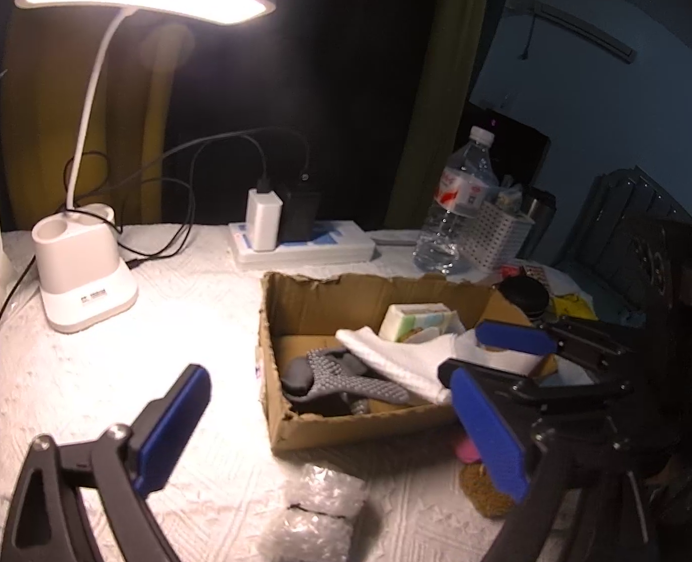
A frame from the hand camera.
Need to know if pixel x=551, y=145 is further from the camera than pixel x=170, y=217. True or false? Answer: true
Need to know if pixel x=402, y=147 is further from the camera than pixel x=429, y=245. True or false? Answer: true
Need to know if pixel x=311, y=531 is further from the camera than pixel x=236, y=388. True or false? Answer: false
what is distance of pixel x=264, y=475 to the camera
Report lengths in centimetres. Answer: 16.7
